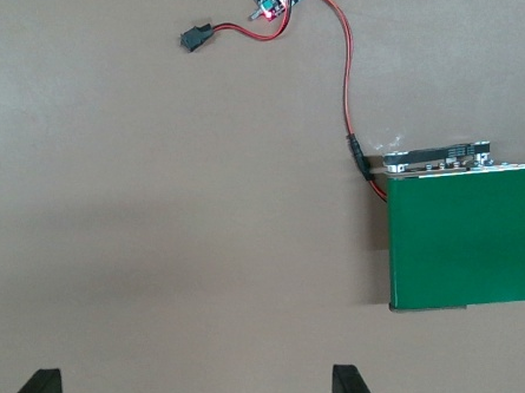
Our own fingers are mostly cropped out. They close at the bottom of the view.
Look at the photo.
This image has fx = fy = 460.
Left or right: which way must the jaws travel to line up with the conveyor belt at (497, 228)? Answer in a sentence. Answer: Relative to the end effector, the conveyor belt at (497, 228) falls on the right.
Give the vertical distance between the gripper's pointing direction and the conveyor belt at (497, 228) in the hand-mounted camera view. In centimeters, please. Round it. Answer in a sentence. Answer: Measured in the wrist cam image, the conveyor belt at (497, 228)'s vertical distance from the end effector's aim line is 1 cm up.
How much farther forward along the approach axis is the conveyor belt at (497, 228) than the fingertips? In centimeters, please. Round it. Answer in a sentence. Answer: In the gripper's forward direction, the gap from the tips to the conveyor belt at (497, 228) measures 32 cm.
